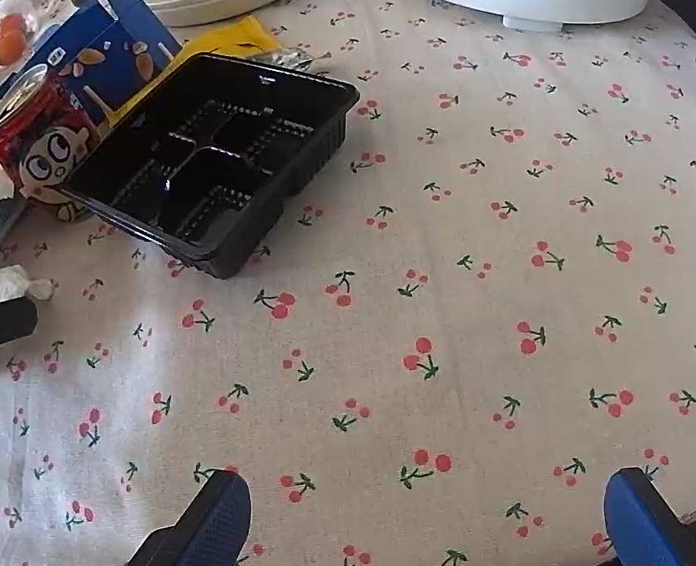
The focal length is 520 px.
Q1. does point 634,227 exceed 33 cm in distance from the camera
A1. no

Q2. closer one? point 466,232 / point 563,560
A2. point 563,560

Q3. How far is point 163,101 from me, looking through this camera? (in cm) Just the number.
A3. 26

